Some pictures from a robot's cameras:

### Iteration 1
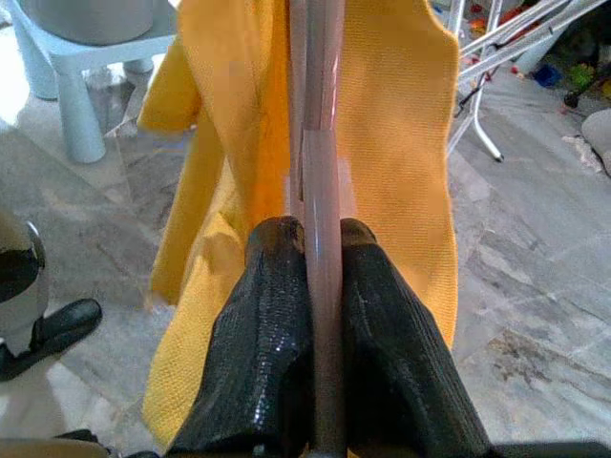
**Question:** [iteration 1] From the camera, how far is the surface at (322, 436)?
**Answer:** 2.4 inches.


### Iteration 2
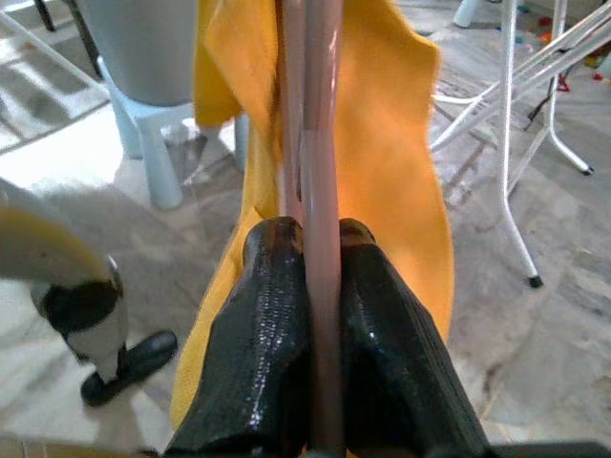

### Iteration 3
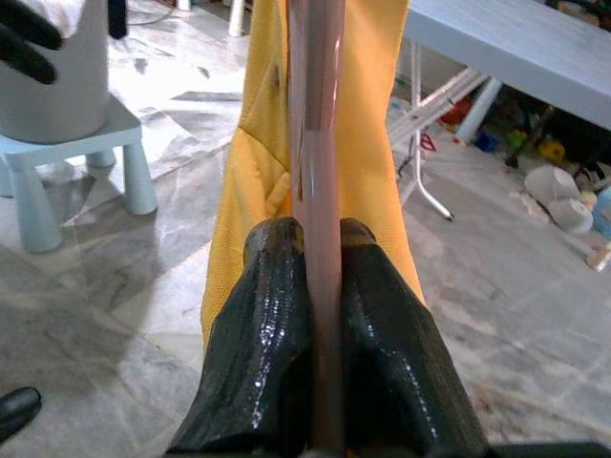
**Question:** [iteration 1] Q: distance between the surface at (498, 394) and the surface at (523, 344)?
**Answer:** 6.8 inches.

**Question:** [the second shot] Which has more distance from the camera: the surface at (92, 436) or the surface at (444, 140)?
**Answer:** The surface at (444, 140).

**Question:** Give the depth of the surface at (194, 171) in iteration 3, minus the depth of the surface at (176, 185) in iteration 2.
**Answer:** 11.9 inches.

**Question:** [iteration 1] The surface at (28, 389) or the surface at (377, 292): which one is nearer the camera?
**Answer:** The surface at (377, 292).

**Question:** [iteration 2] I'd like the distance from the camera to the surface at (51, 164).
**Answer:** 42.4 inches.

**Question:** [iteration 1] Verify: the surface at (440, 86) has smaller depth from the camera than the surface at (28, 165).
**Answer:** Yes.

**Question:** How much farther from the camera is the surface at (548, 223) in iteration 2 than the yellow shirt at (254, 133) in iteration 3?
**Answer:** 38.4 inches.

